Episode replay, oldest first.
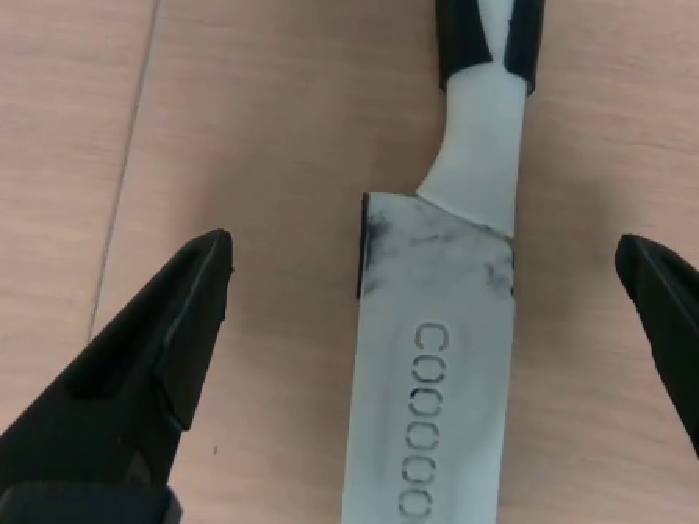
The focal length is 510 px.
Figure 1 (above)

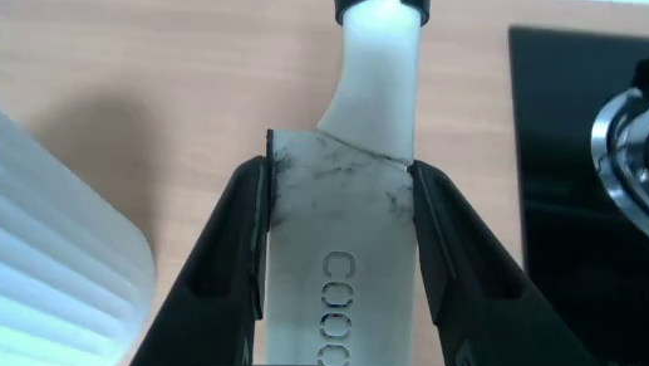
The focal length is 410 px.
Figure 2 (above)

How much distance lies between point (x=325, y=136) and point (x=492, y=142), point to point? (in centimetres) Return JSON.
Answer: {"result_cm": 35.7}
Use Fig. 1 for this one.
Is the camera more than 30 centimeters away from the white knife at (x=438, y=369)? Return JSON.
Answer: {"result": false}
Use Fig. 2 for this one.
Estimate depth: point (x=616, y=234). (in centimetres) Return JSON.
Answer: {"result_cm": 37.6}
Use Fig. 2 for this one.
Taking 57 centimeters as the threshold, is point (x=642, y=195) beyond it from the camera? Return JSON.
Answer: {"result": false}
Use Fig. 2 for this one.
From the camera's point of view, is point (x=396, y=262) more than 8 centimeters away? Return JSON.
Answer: {"result": true}
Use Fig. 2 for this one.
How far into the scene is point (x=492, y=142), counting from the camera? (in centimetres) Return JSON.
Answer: {"result_cm": 44.2}
